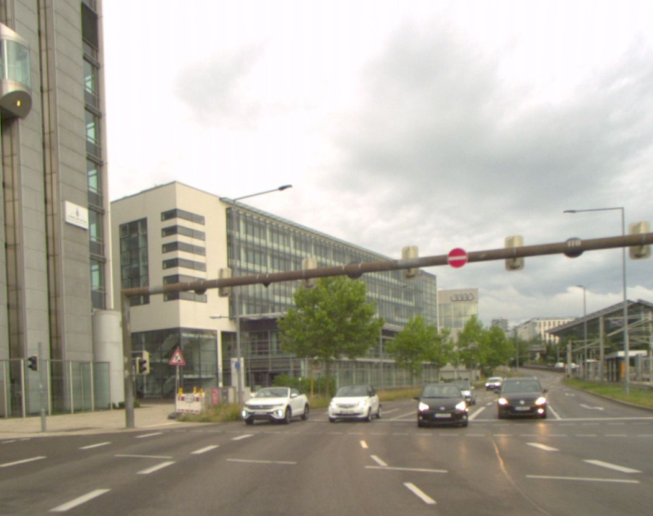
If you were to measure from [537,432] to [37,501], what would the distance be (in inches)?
524

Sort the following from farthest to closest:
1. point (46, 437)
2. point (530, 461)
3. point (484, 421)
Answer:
1. point (484, 421)
2. point (46, 437)
3. point (530, 461)

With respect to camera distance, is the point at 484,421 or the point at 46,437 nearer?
the point at 46,437

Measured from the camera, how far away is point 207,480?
923 centimetres

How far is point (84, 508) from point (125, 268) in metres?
62.0

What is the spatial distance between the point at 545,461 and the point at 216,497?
6509mm

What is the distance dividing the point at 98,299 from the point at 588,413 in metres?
31.5

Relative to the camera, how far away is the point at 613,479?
8691 mm

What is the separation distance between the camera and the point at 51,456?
12850mm

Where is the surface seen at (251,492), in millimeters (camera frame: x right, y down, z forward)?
(-1185, 3616, 8193)

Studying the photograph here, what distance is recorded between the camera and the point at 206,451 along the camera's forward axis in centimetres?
1351

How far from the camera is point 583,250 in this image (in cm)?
1663

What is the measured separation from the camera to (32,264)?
32151mm

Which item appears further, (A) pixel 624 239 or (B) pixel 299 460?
(A) pixel 624 239

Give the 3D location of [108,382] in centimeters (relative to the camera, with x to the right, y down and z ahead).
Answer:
(-1516, 847, 3741)

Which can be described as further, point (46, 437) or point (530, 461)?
point (46, 437)

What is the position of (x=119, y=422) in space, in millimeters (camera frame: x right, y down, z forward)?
(-9335, 7296, 23929)

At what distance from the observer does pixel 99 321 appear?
38195mm

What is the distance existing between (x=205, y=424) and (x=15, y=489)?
46.6 feet

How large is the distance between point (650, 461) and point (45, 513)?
1051cm

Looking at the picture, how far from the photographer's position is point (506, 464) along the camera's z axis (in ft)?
34.4

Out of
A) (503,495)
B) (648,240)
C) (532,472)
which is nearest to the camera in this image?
(503,495)

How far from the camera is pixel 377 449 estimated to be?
42.0ft
